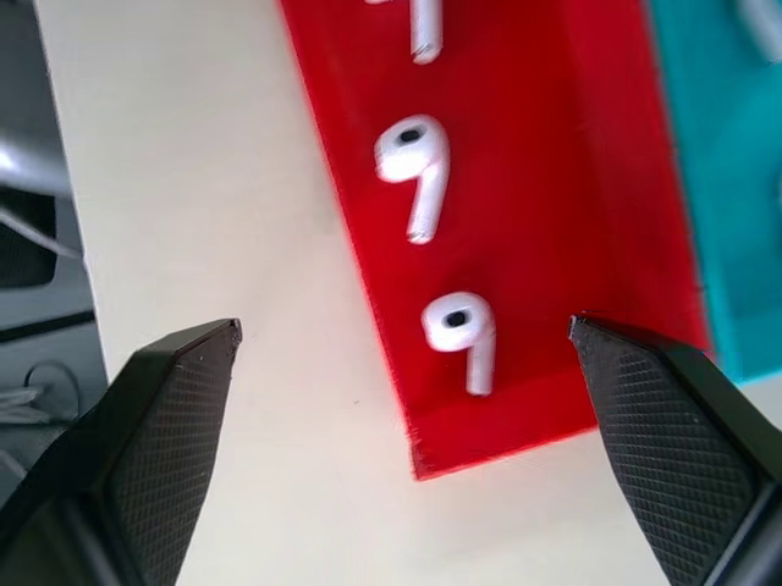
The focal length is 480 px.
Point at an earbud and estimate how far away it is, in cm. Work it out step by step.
Pixel: (457, 320)
Opposite edges: (451, 295), (478, 396)
Size in the image = √((478 - 451)² + (396 - 295)²) = 105 px
Real size ≈ 3.0 cm
Distance = focal length · real size / size in the image = 480 · 3.0 / 105 = 13.7 cm
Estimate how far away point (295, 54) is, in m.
0.142
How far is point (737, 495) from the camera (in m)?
0.058
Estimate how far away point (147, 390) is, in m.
0.067
